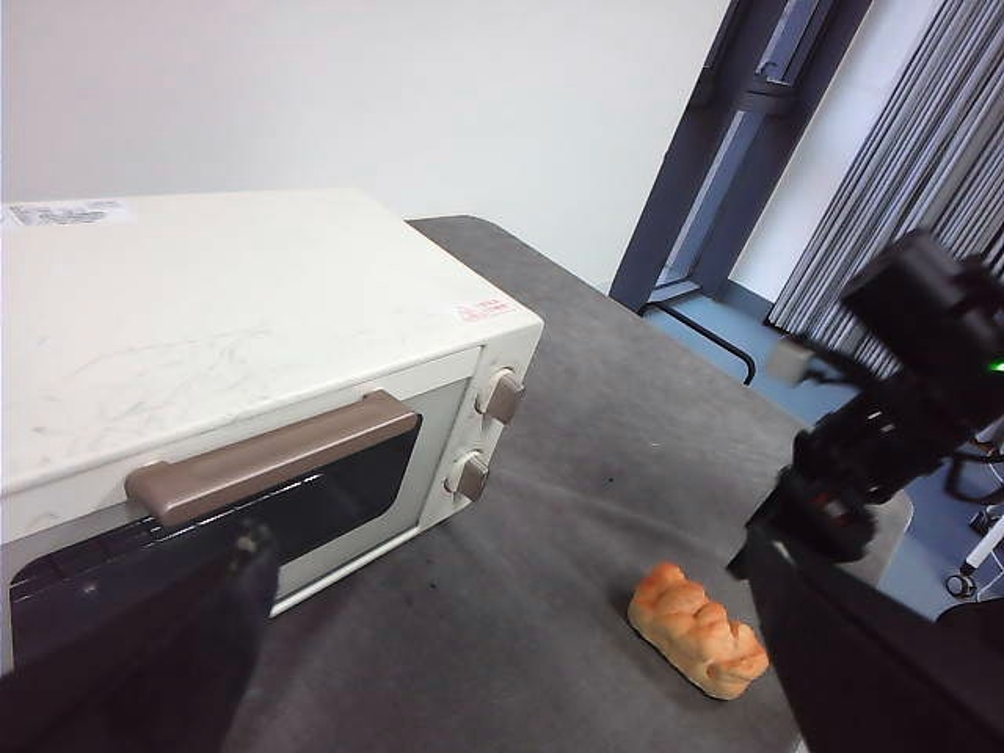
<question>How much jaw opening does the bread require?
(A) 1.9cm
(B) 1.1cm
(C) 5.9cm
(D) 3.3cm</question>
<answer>C</answer>
